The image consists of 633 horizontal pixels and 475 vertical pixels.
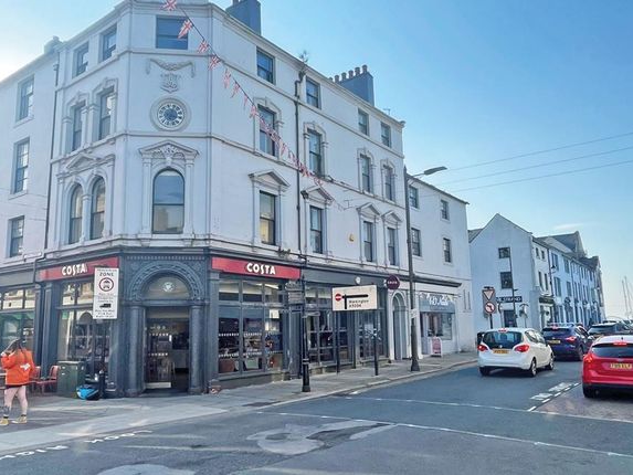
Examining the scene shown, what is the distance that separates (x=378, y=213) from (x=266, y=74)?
8.75m

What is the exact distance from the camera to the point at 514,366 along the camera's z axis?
17562 mm

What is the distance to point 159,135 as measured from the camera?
16.6 m

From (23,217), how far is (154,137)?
7.81m

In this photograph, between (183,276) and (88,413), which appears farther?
(183,276)

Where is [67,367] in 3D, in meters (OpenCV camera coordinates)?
(-7.43, 3.88, 15.49)

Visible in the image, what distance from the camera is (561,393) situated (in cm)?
1378

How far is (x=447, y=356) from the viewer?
92.3 ft

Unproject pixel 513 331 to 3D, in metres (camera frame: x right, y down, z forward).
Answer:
(6.77, 3.25, 18.24)

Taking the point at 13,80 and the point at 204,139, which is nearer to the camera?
the point at 204,139

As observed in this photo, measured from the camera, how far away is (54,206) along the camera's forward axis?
18626mm

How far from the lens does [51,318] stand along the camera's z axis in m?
17.7

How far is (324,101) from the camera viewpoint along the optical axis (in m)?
23.1

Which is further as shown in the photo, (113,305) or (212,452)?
(113,305)

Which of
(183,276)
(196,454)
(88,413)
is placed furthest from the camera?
(183,276)

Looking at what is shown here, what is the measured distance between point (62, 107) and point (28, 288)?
274 inches

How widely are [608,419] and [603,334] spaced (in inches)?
896

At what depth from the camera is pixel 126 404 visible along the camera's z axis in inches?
534

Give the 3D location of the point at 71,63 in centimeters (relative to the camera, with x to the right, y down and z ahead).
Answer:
(-915, -649, 1935)

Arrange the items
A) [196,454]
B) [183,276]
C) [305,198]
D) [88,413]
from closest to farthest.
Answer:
[196,454], [88,413], [183,276], [305,198]

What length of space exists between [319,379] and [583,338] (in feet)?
49.3

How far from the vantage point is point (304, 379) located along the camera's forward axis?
15355 millimetres

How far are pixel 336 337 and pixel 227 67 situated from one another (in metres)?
11.4
